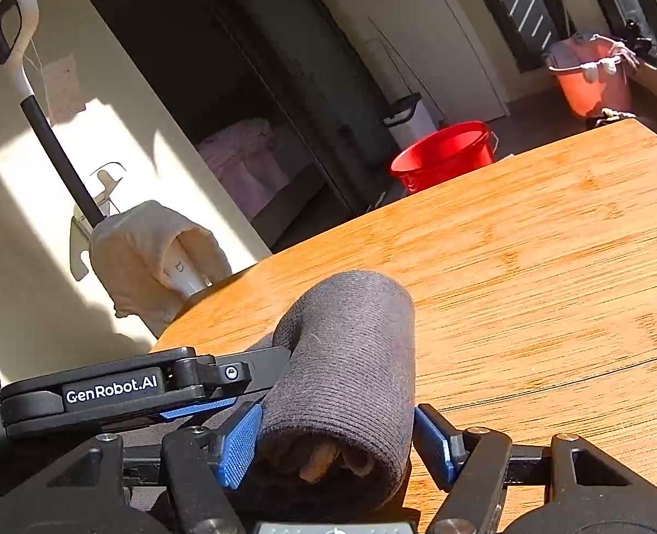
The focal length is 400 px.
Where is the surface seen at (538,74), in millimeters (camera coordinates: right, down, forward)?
(1220, -1173, 1982)

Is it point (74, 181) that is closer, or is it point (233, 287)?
point (233, 287)

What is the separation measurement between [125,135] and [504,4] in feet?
7.053

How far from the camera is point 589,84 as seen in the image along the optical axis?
1.396 m

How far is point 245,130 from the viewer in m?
2.107

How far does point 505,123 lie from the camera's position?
6.799 ft

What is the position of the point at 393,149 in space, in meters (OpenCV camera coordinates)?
(0.354, -0.653, 2.172)

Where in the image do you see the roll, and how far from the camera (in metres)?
(354, 359), 0.127 metres

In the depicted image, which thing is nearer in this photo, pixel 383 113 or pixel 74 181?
pixel 74 181

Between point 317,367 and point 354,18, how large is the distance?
255.8cm

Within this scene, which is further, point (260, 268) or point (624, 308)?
point (260, 268)

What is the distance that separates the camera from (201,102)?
5.818 feet

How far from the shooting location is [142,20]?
1.342 m

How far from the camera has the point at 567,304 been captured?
18.0 cm

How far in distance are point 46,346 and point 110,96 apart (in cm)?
61.2

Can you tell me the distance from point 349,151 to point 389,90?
742 mm

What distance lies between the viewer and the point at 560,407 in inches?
5.46

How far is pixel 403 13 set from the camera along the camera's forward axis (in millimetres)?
2036
